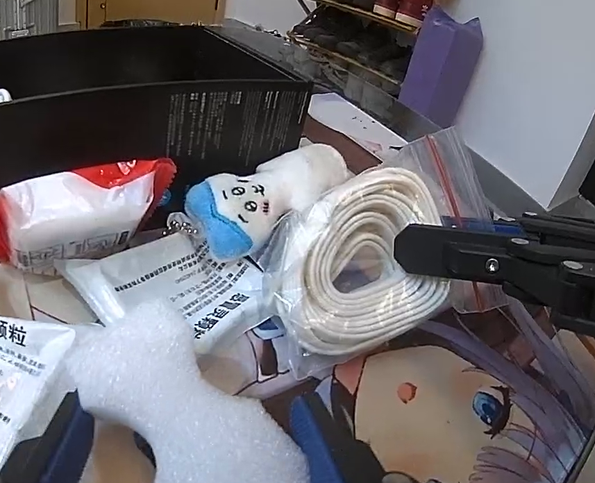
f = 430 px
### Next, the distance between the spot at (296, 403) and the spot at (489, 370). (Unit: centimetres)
About 12.3 centimeters.

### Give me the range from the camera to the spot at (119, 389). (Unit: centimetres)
9.8 centimeters.

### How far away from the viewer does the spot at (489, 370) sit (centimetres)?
18.8 centimeters from the camera.

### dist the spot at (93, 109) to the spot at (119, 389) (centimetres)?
My estimate is 10.3 centimeters.

